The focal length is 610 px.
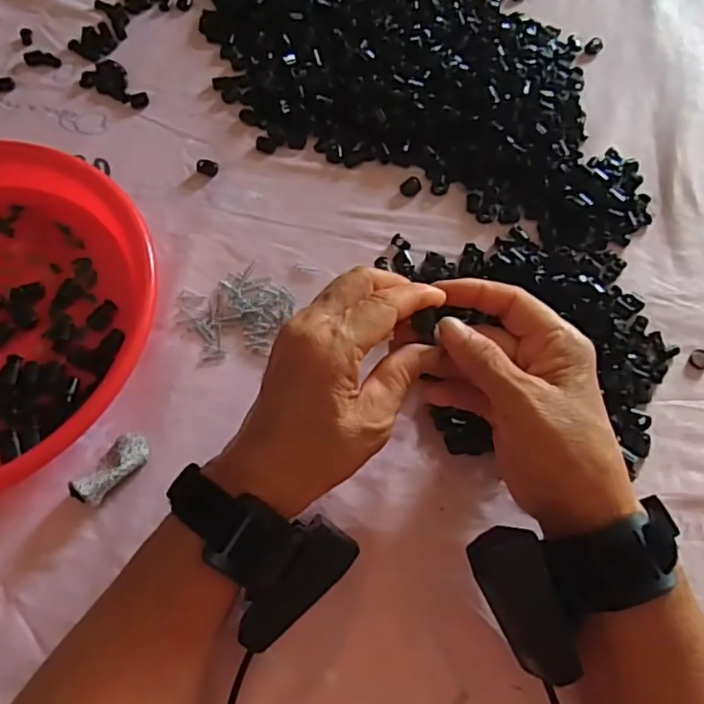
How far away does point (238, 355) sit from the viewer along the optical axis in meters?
0.400

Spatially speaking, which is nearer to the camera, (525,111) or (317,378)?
(317,378)

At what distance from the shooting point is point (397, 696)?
0.329 m

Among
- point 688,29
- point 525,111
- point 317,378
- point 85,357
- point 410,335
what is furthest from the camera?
point 688,29

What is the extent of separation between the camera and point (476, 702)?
0.329m

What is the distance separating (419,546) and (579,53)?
435 millimetres

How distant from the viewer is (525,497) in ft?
1.064

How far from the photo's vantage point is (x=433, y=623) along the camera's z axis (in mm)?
344

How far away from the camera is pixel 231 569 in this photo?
0.286 meters

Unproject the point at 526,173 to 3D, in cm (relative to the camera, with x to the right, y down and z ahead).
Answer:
(13.1, -13.4, 44.7)

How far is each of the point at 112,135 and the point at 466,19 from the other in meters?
0.313

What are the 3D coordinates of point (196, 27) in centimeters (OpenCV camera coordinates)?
(-13.6, -28.4, 51.8)

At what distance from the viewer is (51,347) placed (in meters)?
0.392

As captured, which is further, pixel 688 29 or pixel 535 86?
pixel 688 29

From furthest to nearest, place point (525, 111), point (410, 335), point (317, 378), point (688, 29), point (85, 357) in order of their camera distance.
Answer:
point (688, 29) > point (525, 111) > point (85, 357) > point (410, 335) > point (317, 378)

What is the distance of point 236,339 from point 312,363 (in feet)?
0.433

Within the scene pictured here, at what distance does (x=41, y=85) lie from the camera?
1.589 feet

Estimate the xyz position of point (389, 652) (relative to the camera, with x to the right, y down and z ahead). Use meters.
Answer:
(0.020, 0.161, 0.337)

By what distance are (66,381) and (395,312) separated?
21.8 cm

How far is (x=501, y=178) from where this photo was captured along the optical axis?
1.489ft

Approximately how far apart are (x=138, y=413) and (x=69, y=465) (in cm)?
4.8

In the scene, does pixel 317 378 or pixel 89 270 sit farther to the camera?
pixel 89 270

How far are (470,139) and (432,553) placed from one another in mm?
298
